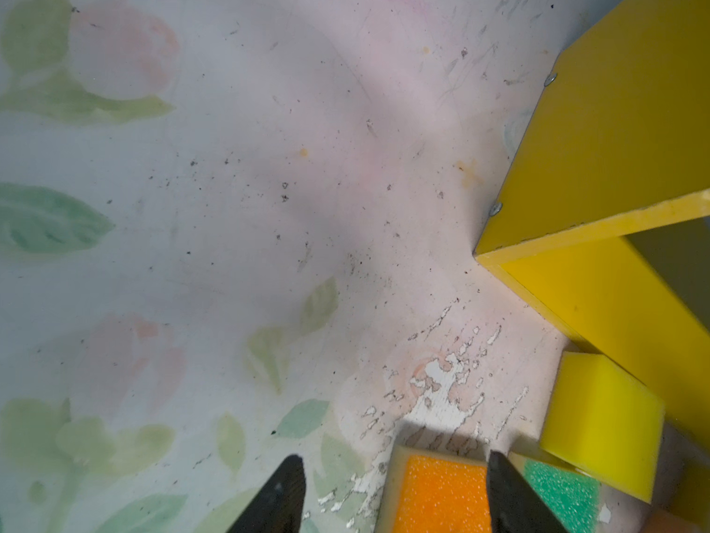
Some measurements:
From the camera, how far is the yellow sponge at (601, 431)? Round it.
Roughly 20 centimeters

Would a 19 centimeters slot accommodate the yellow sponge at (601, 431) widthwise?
Yes

